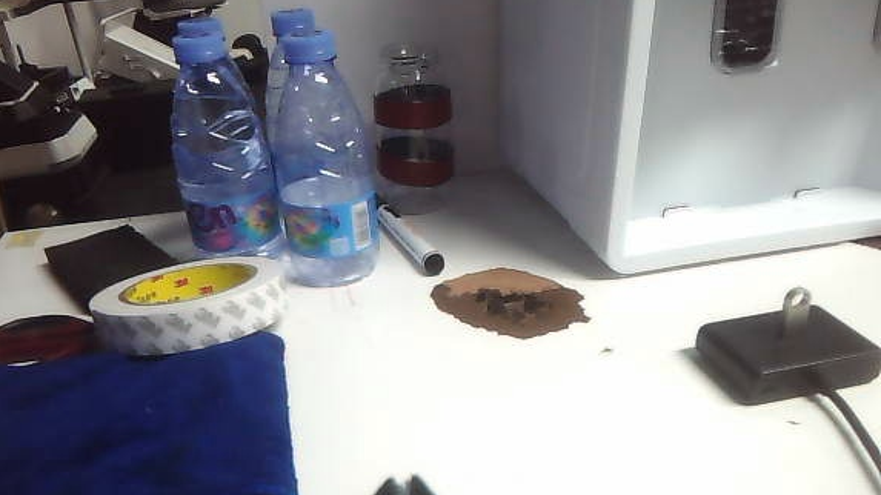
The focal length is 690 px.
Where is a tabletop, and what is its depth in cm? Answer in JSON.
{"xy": [543, 461], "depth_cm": 33.3}
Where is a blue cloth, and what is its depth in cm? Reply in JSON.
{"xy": [96, 477], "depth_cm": 32.3}
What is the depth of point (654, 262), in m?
0.472
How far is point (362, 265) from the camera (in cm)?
50.2
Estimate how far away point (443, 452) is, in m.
0.345
